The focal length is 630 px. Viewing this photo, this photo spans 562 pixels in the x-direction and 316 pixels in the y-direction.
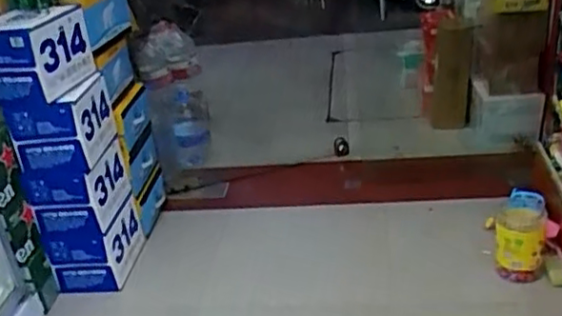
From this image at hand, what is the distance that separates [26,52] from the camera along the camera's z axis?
163.0cm

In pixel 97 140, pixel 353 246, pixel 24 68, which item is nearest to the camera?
pixel 24 68

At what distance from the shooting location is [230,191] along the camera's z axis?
247.1 cm

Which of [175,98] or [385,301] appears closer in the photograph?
[385,301]

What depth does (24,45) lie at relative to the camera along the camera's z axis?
161.3 cm

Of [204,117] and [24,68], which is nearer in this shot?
[24,68]

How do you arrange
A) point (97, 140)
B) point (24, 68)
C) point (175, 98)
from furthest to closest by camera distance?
point (175, 98), point (97, 140), point (24, 68)

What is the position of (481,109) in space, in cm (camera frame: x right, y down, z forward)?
(78.4, -18.8, 249.1)

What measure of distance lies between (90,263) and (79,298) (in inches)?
5.94

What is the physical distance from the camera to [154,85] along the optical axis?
2.581 m

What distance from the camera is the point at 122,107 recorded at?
209.4cm

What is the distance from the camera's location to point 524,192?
1.981m

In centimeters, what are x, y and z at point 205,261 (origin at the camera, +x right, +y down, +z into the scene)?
(-26.2, 35.7, 216.6)

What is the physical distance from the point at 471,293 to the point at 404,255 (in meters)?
0.247

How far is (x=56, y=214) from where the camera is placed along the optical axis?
189.3cm

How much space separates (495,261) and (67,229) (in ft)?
4.204

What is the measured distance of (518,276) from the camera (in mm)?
1842

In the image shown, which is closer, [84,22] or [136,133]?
[84,22]

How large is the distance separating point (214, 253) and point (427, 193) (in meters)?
0.814

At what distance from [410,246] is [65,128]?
112.4cm

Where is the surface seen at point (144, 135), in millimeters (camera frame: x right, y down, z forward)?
(-470, -77, 2158)

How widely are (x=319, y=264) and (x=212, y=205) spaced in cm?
57.8

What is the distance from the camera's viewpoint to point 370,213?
2203 millimetres
